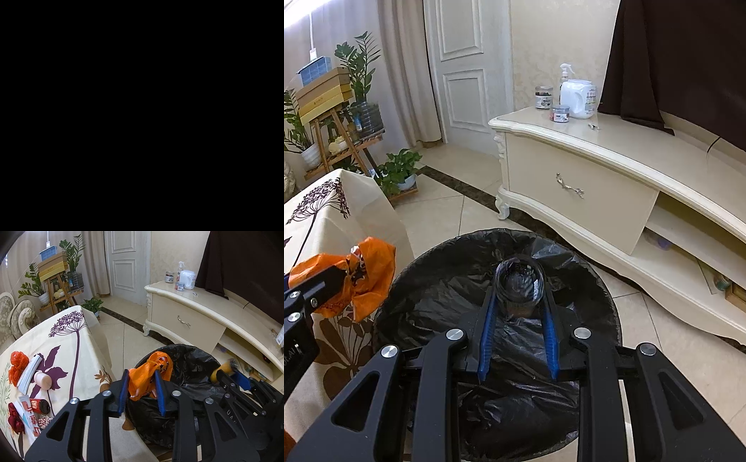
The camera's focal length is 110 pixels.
Question: How far is it from the bench near [74, 330] over to the orange bag near [149, 373], in centimetres? Number only.
Answer: 20.0

Question: How much further from the camera does the spot at [126, 318] appear to be than the orange bag near [149, 373], in centimetres? Number only.
Answer: 126.3

Question: At what distance from the camera does the bench near [74, 330] appear, in centimetres? Number only.
Answer: 21.3

Question: Now determine: the spot at [71, 378] or the spot at [225, 301], which is farther from the camera?
Answer: spot at [225, 301]

Question: Estimate how far from the lens the spot at [137, 342] is. (Unit: centimetres) Number only.
Answer: 107.9

Question: Give me the range from the camera to the spot at [102, 396]. (Unit: centimetres) Number only.
Answer: 7.2

